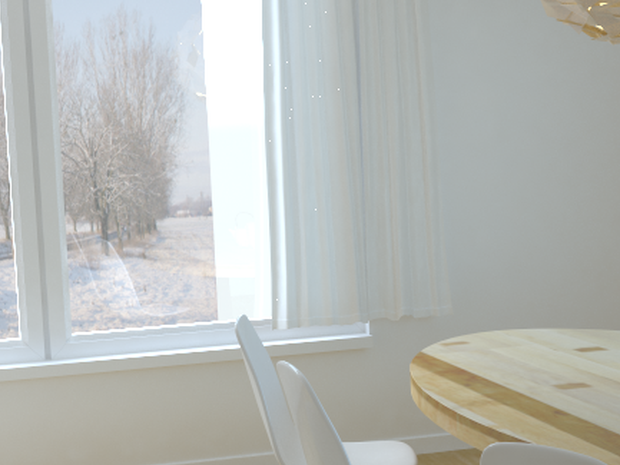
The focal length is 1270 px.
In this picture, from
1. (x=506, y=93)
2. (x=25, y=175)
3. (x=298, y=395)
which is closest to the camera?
(x=298, y=395)

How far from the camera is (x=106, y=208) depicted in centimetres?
520

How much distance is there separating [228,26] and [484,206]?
1.36m

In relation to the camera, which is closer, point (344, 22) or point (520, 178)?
point (344, 22)

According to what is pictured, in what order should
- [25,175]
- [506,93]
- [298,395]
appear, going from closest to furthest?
[298,395] < [25,175] < [506,93]

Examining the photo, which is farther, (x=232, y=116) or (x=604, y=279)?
(x=604, y=279)

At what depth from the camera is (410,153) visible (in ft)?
17.7

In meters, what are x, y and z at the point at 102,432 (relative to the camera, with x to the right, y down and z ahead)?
(-0.85, 0.82, 5.15)

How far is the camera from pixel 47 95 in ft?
16.6

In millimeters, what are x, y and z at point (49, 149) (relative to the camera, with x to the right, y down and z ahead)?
(-1054, -336, 5080)

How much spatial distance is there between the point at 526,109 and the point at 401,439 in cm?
154

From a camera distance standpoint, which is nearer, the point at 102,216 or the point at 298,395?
the point at 298,395

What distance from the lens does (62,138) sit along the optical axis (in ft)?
16.8

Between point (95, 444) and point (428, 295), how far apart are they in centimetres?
154

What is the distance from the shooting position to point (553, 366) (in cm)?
362

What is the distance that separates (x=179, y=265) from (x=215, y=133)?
0.57 m

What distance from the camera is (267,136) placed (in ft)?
17.2

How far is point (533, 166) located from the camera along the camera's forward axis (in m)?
5.62

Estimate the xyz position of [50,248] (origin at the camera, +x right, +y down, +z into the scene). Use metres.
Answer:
(-1.05, 0.06, 5.11)

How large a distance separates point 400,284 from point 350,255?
0.25 meters

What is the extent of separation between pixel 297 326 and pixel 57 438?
3.54 feet

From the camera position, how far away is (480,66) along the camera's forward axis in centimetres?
552

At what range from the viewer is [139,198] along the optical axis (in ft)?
17.2
